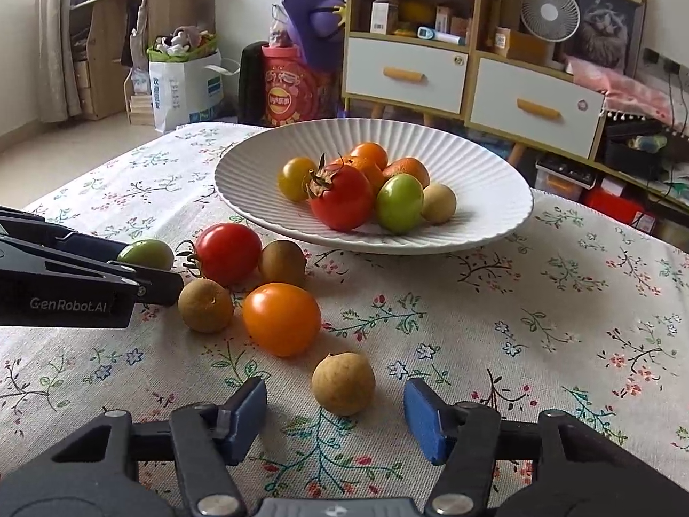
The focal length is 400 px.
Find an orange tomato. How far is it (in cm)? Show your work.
Position in the image: (279, 313)
Edges: (266, 284), (300, 352)
Apparent size = sqrt((300 - 266)^2 + (352 - 284)^2) = 76 px
Actual size: about 3.4 cm
Depth = focal length * actual size / apparent size = 400 * 3.4 / 76 = 17.9 cm
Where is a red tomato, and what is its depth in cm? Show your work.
Position in the image: (226, 248)
Edges: (195, 254), (260, 254)
Apparent size = 260 - 195 = 65 px
Actual size: about 3.5 cm
Depth = focal length * actual size / apparent size = 400 * 3.5 / 65 = 21.5 cm
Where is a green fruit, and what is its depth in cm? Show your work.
Position in the image: (401, 195)
Edges: (375, 203), (422, 203)
Apparent size = 422 - 375 = 47 px
Actual size: about 2.7 cm
Depth = focal length * actual size / apparent size = 400 * 2.7 / 47 = 23.0 cm
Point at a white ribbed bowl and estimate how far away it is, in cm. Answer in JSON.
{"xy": [493, 197], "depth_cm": 24.6}
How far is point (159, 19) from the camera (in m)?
1.253
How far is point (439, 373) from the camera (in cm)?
17.5
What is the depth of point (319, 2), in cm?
103.8
